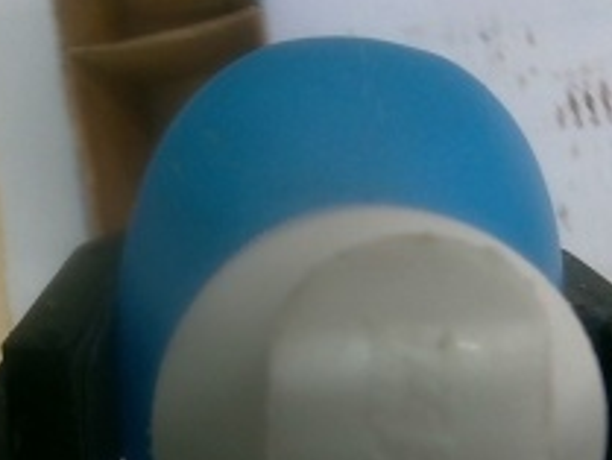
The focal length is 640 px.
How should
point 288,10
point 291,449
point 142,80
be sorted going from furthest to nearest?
1. point 288,10
2. point 142,80
3. point 291,449

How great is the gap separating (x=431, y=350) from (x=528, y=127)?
0.440 meters

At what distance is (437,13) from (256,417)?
0.445 meters

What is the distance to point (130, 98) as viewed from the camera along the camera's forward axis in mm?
373

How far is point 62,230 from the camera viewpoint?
47.5 centimetres

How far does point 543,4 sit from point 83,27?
12.39 inches

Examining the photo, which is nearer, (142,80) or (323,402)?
(323,402)

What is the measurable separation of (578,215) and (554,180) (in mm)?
31

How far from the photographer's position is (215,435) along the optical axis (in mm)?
60

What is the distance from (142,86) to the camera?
38.4 centimetres

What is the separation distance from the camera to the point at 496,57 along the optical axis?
46.1 centimetres

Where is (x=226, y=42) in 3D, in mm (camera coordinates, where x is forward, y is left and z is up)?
(315, 40, 94)

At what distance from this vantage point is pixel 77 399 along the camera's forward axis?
70mm

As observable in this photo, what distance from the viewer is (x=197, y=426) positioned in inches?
2.39

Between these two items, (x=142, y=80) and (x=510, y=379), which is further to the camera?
(x=142, y=80)

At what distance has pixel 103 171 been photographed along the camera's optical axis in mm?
322

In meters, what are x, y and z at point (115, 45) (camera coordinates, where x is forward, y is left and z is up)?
(0.294, 0.090, 0.087)
